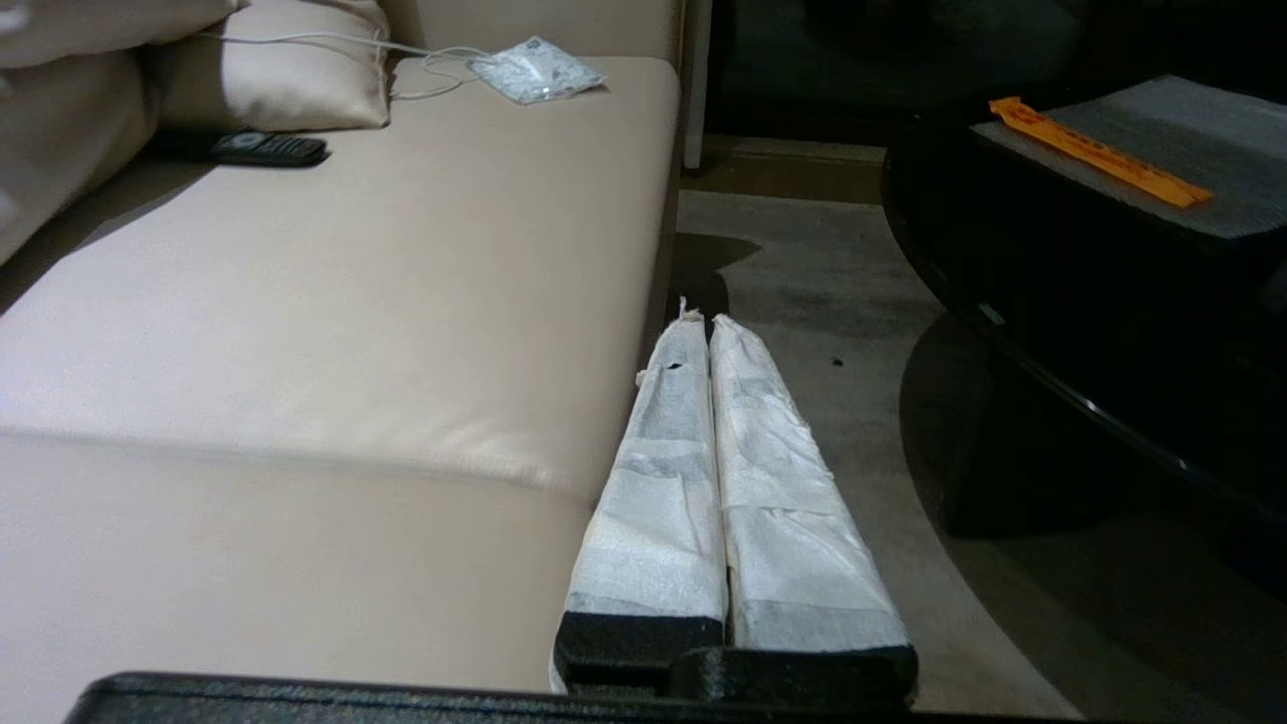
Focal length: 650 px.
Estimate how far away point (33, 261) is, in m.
0.557
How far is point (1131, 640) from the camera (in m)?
0.777
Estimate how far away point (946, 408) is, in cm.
105.7
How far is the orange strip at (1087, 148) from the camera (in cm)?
73.8
